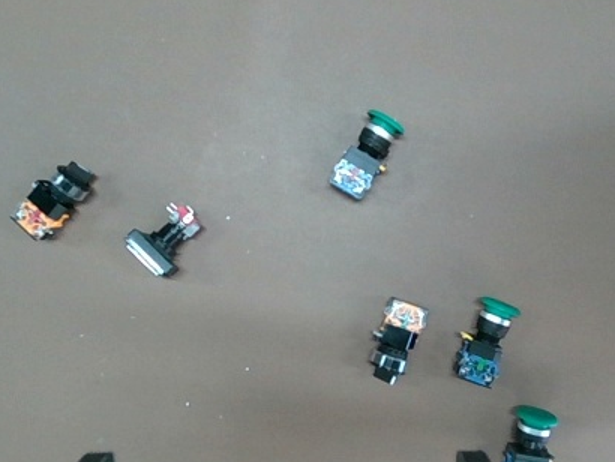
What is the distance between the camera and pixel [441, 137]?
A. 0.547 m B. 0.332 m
A
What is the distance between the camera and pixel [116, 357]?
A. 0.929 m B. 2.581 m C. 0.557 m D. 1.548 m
C
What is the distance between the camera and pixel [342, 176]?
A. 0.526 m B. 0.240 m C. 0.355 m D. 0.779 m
A
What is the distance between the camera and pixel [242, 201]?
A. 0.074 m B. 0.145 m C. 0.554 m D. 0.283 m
C
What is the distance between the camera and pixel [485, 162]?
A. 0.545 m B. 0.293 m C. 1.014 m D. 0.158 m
A
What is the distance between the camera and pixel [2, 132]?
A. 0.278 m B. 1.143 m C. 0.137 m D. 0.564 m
D
